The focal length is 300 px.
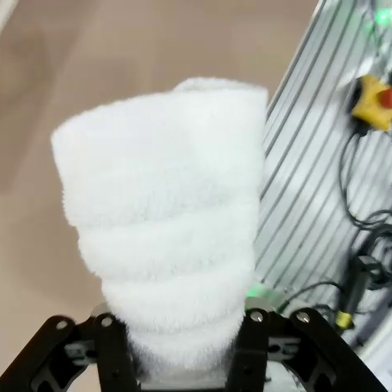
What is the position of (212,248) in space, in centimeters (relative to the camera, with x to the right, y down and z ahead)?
(0.5, 1.6, 8.9)

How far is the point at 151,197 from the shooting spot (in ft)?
0.262

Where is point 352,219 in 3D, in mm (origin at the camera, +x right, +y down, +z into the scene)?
(309, 44, 526)

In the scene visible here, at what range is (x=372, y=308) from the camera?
1.908ft

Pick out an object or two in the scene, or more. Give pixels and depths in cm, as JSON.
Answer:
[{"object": "white towel", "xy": [166, 220], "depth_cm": 8.2}]

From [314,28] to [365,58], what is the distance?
0.125m

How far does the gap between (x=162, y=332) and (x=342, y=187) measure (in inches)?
20.12

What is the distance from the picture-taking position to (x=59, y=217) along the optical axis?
0.302 metres

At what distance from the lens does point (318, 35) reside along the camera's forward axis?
0.450 meters

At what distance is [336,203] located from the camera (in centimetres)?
51.6

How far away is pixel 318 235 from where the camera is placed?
523 mm

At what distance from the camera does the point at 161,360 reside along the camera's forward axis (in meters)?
0.096

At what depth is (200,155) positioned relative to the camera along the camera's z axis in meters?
0.081

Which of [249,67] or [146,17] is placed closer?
[146,17]

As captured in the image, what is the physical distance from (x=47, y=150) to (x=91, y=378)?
317 millimetres

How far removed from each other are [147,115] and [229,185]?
3.1 cm

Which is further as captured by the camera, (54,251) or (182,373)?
(54,251)

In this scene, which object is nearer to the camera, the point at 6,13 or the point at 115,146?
the point at 115,146
